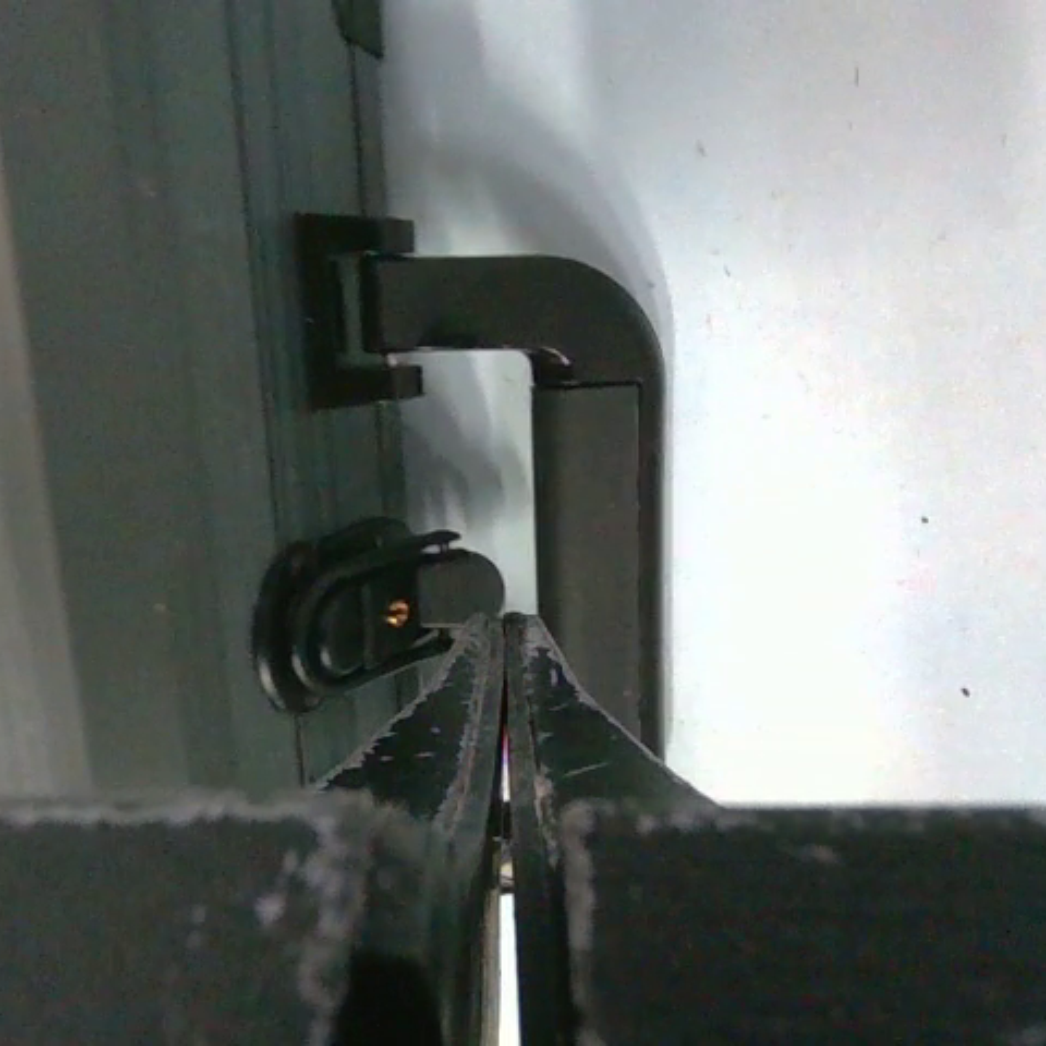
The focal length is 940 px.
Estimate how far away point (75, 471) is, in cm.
14.0
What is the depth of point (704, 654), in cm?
20.8
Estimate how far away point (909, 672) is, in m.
0.19
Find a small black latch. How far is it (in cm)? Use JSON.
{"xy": [369, 589], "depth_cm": 18.2}
